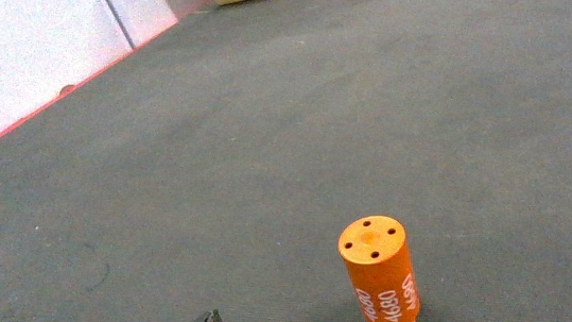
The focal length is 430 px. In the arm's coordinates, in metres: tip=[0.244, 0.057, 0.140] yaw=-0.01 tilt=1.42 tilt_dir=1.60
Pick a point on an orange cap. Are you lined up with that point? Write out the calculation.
Orange cap: at (374, 246)
Going straight down, the gripper lands: below the image
Offset right in the image ≈ -0.018 m
Offset up in the image ≈ 0.140 m
Image right, in the arm's axes = (cos(yaw), sin(yaw)) = (cos(-0.01), sin(-0.01)) = (1.000, -0.010)
Image up, in the arm's axes = (-sin(yaw), cos(yaw)) = (0.010, 1.000)
Move = offset right * image right + offset up * image up = -0.018 * (1.000, -0.010) + 0.140 * (0.010, 1.000) = (-0.017, 0.140) m
Goal = tip + move = (0.244, 0.057) + (-0.017, 0.140) = (0.227, 0.197) m
Distance to move = sqrt((-0.017)^2 + 0.140^2) = 0.141 m
Lined up (within 0.02 m)? 0.141 >= 0.02, so no
